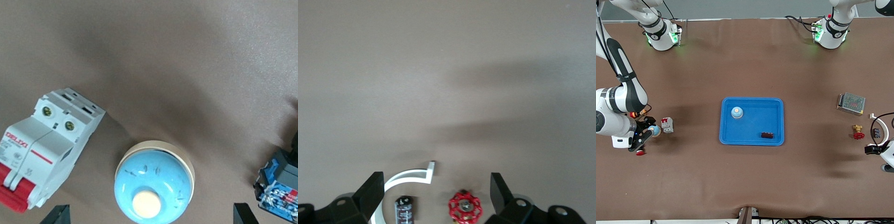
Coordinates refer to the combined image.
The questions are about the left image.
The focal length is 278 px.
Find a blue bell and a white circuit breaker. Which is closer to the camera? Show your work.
Blue bell: at (153, 184), depth ≈ 19.3 cm
White circuit breaker: at (39, 148), depth ≈ 16.3 cm
Comparison: 16.3 < 19.3
Closer: white circuit breaker
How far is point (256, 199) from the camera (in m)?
0.205
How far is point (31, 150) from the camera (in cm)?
16.3
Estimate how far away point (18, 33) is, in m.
0.214
